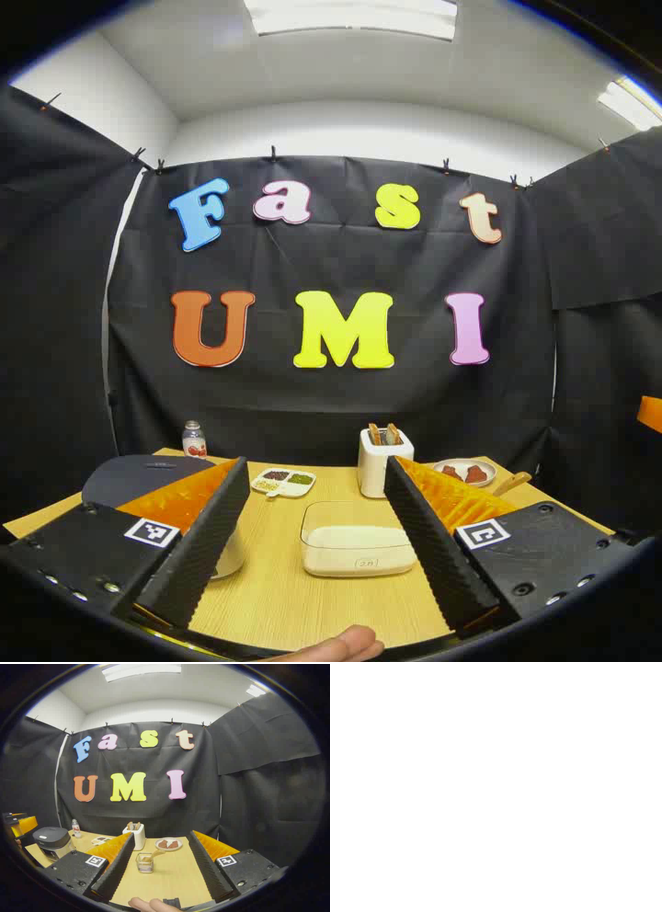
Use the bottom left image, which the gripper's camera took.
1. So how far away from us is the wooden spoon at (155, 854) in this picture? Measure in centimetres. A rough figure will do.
That's 37 cm.
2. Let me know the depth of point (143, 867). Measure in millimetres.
Roughly 366 mm from the viewpoint.
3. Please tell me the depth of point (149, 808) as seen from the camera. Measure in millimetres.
973 mm from the camera.
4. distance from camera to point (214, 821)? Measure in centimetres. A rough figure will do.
The depth is 99 cm.
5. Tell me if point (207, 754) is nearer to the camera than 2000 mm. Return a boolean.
True
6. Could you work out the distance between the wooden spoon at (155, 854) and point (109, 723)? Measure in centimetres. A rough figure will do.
~177 cm
